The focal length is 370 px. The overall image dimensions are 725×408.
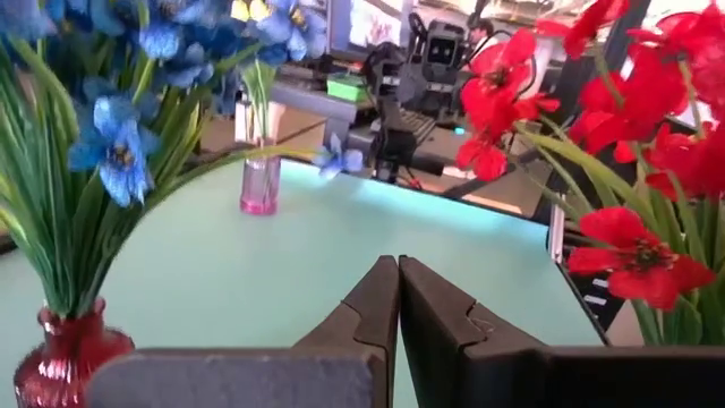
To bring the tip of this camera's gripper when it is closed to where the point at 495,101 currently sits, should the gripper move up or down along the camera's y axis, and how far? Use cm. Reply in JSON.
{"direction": "up", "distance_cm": 6.0}

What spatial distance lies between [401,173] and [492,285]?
35.7 centimetres

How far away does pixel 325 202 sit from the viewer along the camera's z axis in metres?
0.723

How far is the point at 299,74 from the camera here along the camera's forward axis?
4.064 ft

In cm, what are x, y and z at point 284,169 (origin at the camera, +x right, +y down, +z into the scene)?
(-18.2, -8.6, 82.6)

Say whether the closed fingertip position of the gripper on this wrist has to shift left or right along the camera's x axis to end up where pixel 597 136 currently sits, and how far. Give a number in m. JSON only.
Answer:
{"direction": "right", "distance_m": 0.072}

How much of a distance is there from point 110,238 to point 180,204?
0.441m

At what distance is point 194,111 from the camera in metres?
0.192

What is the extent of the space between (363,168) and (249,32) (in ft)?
2.312

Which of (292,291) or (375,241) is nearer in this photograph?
(292,291)

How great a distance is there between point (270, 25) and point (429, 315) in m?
0.146

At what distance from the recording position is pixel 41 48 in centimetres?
14.2

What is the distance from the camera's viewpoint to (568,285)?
0.623 meters

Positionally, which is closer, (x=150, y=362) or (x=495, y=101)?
(x=150, y=362)

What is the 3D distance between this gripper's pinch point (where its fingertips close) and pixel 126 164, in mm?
110

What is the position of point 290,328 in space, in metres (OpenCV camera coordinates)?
(-0.083, 0.133, 0.404)

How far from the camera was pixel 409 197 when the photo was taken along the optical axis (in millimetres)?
796

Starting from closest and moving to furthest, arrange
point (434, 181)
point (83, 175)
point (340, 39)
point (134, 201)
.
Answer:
1. point (83, 175)
2. point (134, 201)
3. point (434, 181)
4. point (340, 39)

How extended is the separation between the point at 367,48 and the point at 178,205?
2.998 ft

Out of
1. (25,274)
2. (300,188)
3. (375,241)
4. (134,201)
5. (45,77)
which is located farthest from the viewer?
(300,188)

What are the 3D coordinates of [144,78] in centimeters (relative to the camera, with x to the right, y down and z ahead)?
(-9.3, -5.4, 15.3)

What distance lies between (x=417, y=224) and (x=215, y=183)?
0.397m

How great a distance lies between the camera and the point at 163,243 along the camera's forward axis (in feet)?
1.624

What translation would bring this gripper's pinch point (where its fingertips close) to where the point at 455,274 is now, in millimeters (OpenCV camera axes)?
(132, 87, 467)

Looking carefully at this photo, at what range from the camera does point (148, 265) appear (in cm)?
44.8

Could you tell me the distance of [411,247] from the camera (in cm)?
62.8
